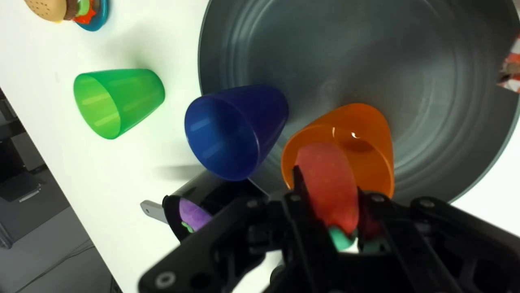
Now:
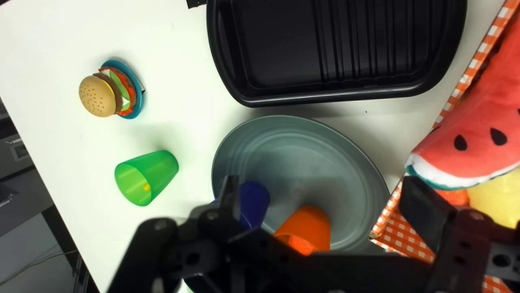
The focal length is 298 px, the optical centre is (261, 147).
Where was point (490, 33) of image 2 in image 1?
out of view
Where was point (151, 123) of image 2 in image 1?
[122, 30]
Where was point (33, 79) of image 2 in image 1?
out of view
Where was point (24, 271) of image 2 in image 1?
[62, 263]
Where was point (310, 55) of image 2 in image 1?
out of view
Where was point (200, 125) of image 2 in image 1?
[181, 12]
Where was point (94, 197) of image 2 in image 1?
[83, 157]
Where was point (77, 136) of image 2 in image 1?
[51, 77]
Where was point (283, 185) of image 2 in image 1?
[307, 81]
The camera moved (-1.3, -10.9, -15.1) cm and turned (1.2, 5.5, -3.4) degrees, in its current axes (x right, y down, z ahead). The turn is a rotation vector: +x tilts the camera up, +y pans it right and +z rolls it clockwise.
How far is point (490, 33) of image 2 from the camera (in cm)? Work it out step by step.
Same point in image 1: out of view, so can't triangulate
Estimated depth ≈ 18.5 cm
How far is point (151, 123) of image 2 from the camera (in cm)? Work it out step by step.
Same point in image 1: (122, 30)
Lens distortion: small
Corrected for the turn = (122, 30) rotated by (-1.2, -5.5, 3.4) degrees = (94, 22)
Shift in y = 22 − 123 = -101 px
Pixels from centre = 22 − 147 = -125 px
Depth = (focal length × move down − pixels from centre × move ahead) ÷ shift = (298 × (-10.9) − (-125) × (-15.1)) ÷ (-101) = (-3248.2 − 1887.5) ÷ (-101) = -5135.7 ÷ (-101) = 50.8 cm
